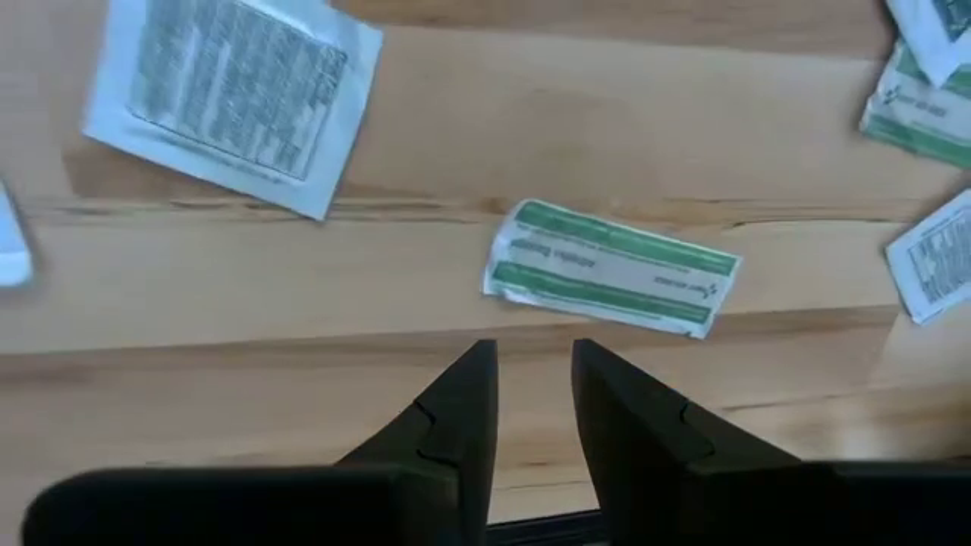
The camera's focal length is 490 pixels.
The alignment correction needed for the green-striped packet at pixel (612, 266) in the end effector's frame is 28 millimeters to the right and 2 millimeters up.
The axial distance from the jaws to the green-striped packet at pixel (612, 266) is 55 millimeters.
